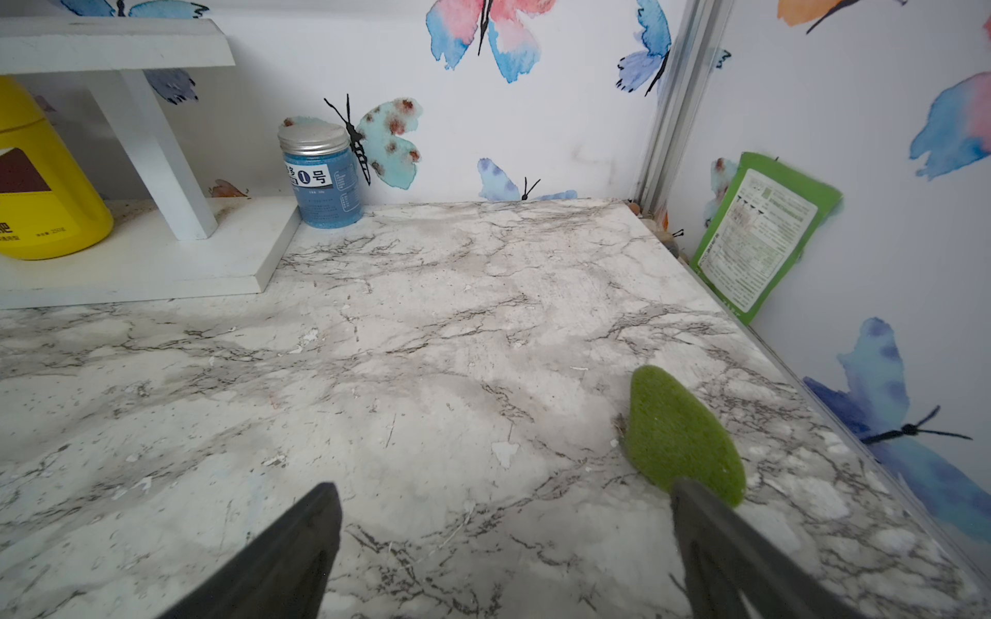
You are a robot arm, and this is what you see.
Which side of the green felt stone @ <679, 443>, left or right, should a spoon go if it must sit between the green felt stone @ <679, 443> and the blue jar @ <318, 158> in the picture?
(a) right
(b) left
b
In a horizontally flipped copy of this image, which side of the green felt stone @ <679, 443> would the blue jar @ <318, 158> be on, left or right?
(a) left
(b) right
b
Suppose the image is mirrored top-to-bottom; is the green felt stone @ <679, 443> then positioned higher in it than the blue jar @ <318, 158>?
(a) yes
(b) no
a
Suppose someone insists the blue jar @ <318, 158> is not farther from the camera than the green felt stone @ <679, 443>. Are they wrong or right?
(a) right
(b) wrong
b
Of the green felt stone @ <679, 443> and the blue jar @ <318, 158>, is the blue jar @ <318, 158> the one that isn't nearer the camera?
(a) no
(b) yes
b
